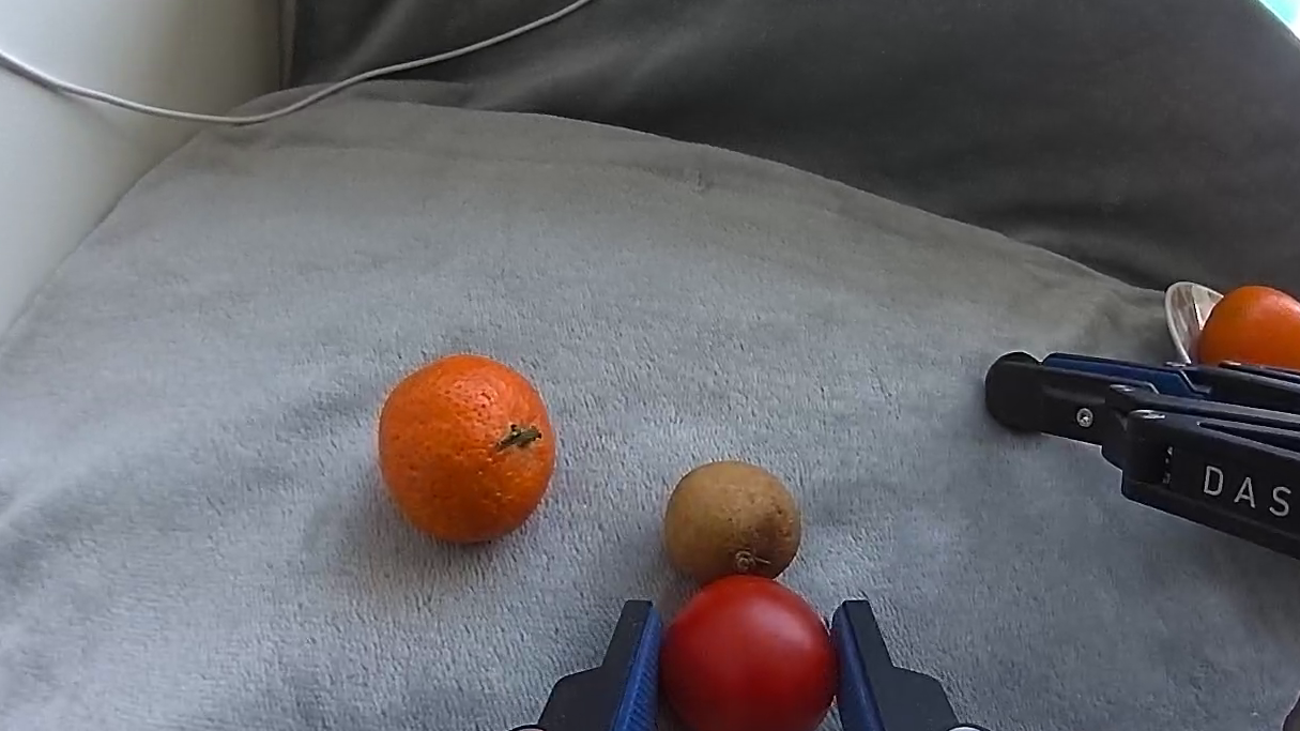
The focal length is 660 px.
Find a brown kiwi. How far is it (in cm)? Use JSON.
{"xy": [733, 518], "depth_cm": 12.4}
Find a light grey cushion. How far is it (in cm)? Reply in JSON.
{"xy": [332, 275], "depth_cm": 15.7}
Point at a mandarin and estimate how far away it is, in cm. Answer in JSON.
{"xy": [465, 446], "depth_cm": 10.8}
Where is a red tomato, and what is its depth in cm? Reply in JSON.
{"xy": [746, 682], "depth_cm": 10.4}
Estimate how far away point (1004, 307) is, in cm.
24.4
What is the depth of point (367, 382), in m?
0.140
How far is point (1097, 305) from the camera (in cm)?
26.9
